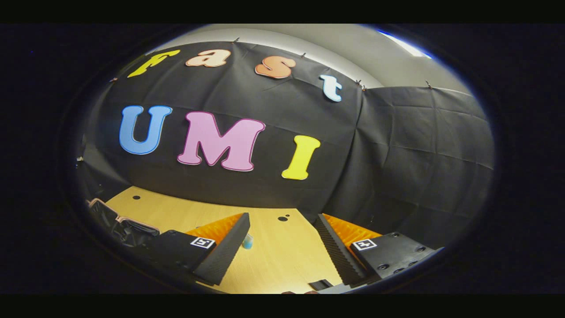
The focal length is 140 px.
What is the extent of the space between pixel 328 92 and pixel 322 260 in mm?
1035

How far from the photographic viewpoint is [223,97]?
0.494m

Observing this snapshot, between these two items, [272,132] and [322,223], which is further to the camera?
[272,132]

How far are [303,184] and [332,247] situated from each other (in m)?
0.764

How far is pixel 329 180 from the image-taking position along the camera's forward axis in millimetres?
914

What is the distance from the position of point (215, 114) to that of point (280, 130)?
0.346 m

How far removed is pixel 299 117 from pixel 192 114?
1.848 feet

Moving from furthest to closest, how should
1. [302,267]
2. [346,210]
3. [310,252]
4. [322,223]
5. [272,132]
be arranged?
1. [346,210]
2. [272,132]
3. [310,252]
4. [302,267]
5. [322,223]

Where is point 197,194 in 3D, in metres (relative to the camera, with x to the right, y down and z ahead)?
(-0.487, 0.158, 0.630)

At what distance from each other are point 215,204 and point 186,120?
1.859 feet

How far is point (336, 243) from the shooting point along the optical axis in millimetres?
80

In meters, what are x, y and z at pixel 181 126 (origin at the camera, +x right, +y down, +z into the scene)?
(-0.499, -0.243, 0.466)

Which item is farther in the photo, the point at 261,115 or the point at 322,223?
the point at 261,115

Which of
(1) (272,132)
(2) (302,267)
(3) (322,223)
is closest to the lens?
(3) (322,223)

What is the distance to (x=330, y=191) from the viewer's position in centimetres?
96.0

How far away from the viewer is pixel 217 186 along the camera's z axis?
0.657 m

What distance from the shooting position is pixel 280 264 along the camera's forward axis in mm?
373

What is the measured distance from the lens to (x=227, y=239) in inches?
3.22

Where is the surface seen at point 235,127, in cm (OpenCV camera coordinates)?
(-22.3, -22.5, 57.2)

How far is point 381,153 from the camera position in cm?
76.7

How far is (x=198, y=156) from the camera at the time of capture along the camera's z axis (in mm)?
560

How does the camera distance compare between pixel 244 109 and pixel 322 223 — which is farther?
pixel 244 109

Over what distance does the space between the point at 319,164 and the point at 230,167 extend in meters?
0.535
